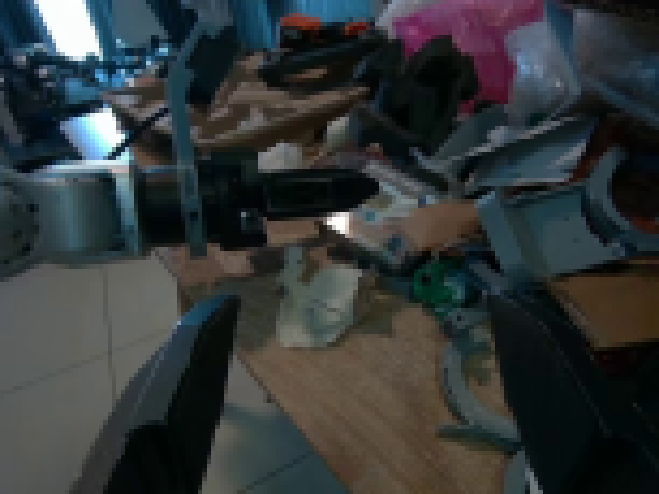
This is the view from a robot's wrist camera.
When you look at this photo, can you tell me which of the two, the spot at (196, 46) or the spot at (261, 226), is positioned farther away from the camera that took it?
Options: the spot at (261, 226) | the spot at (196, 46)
the spot at (261, 226)

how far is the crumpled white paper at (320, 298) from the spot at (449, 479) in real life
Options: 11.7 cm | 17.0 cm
11.7 cm

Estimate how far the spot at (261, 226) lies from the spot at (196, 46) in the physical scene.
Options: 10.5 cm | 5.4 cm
10.5 cm

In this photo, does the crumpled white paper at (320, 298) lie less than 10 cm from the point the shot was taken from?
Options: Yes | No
No

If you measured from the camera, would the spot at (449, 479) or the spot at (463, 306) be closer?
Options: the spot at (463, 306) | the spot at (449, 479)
the spot at (449, 479)

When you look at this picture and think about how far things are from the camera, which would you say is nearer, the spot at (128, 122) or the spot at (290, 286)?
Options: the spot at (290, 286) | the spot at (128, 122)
the spot at (290, 286)

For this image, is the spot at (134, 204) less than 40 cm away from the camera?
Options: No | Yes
Yes

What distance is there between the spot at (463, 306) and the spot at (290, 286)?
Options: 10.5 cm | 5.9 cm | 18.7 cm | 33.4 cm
10.5 cm

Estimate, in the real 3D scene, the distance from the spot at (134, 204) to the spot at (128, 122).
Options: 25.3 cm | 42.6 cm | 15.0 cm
42.6 cm

